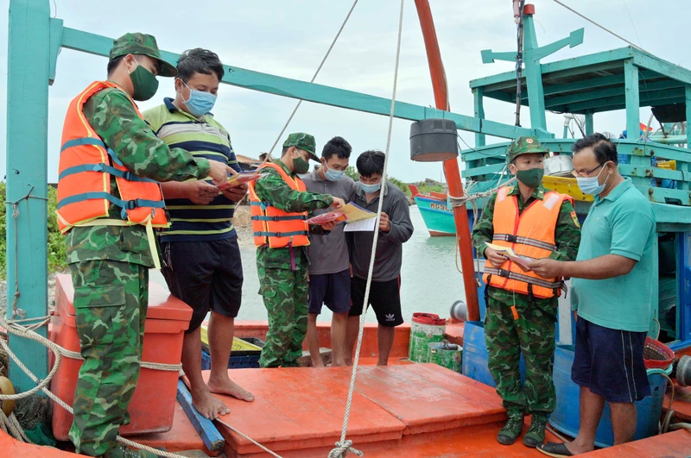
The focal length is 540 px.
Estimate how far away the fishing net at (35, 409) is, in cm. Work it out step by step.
Edges: (14, 411), (52, 411)
Actual span ≈ 18.0 cm
Span in the image = 52 − 14 = 38 px
Depth = focal length × actual span / span in the image = 540 × 18.0 / 38 = 255.8 cm
